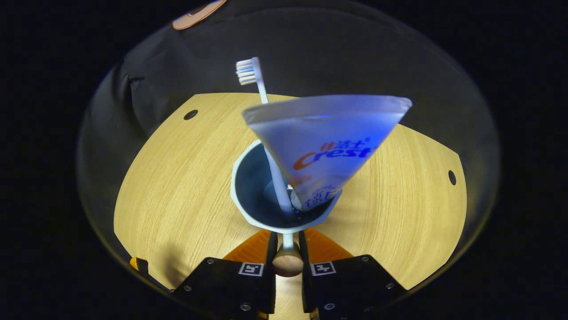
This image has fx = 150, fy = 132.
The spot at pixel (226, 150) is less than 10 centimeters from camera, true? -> No
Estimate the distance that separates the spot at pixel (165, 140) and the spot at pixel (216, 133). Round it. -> 23 centimeters
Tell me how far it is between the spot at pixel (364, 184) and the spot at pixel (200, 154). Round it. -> 40 centimeters
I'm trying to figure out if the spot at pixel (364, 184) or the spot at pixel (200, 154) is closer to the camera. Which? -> The spot at pixel (364, 184)
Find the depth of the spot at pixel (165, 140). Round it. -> 37 centimeters
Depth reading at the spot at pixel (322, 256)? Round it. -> 7 centimeters
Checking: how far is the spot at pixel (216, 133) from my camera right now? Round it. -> 37 centimeters
